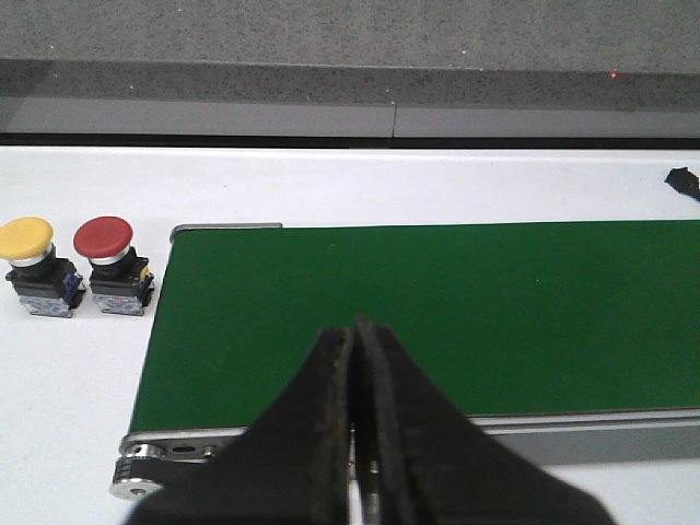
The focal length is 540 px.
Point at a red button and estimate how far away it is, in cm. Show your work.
Pixel: (101, 237)
Edge pixels: (74, 237), (131, 237)
Apparent size = 131 − 74 = 57 px
Actual size ≈ 3.8 cm
Depth = focal length × actual size / apparent size = 540 × 3.8 / 57 = 36.0 cm
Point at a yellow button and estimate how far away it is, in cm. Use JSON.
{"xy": [25, 237], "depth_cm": 37.1}
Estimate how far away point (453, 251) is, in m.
0.38
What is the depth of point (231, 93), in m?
0.52
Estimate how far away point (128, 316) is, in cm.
41.9
